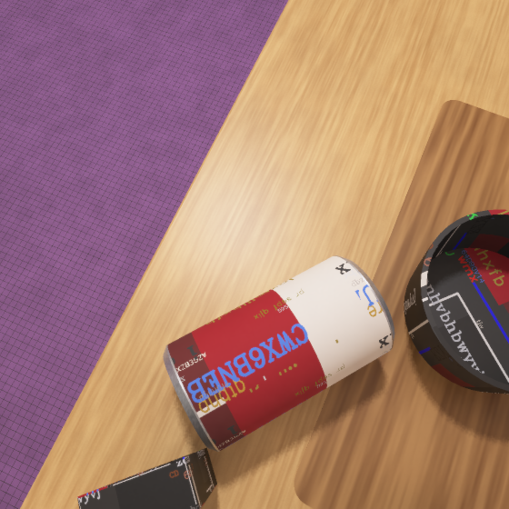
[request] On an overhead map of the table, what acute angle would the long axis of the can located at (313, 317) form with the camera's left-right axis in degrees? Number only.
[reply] 29
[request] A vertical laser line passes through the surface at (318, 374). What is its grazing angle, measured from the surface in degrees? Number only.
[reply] 40
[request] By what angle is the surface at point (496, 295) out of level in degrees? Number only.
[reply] 0
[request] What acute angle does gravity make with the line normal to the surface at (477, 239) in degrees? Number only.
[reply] 84
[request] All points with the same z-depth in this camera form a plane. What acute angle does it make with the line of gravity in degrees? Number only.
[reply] 69
